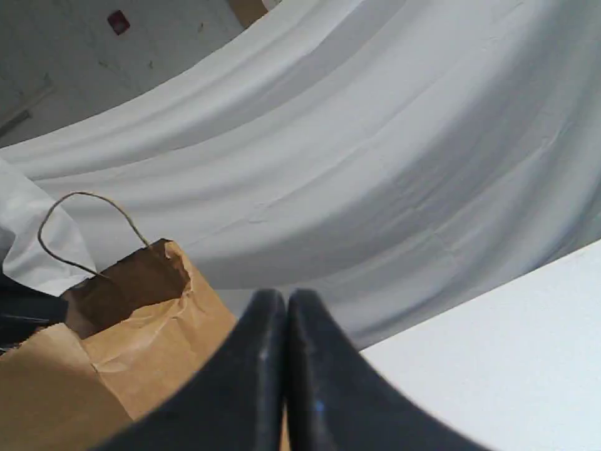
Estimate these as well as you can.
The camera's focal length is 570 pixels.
Depth-wise, of pixel 144,19 and pixel 223,73, the nearer is pixel 223,73.
Pixel 125,20 lies at a distance from pixel 144,19 of about 0.17 m.
From where the picture was taken, pixel 24,62 is about 5.01 m away.
Pixel 16,65 sits deeper in the scene than pixel 148,228, by 3.61 m.
The direct distance between pixel 16,65 and pixel 148,228 works out to 4.46 m.
Pixel 17,103 is at a depth of 5.13 m.
